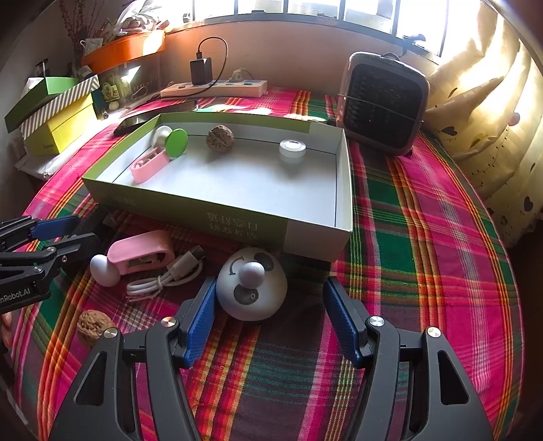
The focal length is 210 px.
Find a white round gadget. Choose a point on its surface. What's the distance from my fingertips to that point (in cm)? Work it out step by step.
Where the fingertips would meet: pixel (271, 285), depth ≈ 12.9 cm
White round gadget: pixel (251, 281), depth ≈ 10.6 cm
Ahead = object depth − fingertip depth = 10.6 − 12.9 = -2.3 cm
Right of the fingertips ≈ -1.1 cm
Down from the fingertips ≈ -0.9 cm
Total distance = √(ahead² + right² + down²) = √((-2.3)² + (-1.1)² + (-0.9)²) = 2.7 cm
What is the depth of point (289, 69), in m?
0.431
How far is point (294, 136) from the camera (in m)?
0.223
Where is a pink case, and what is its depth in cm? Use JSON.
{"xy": [153, 242], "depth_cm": 12.0}
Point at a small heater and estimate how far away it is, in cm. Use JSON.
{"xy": [383, 95], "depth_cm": 19.2}
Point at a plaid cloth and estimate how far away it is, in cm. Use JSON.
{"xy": [425, 257], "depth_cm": 14.4}
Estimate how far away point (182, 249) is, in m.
0.142
